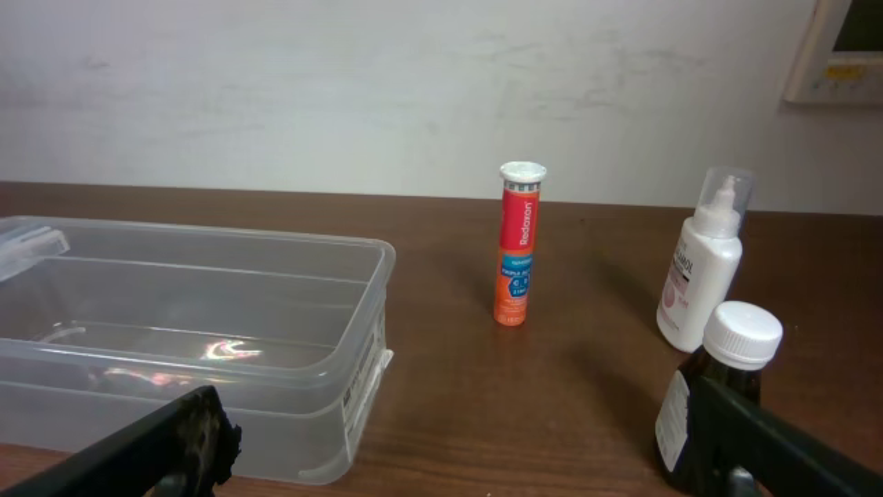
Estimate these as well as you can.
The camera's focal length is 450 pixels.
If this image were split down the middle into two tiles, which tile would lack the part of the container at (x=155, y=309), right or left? right
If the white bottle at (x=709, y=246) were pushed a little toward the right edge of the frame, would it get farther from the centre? yes
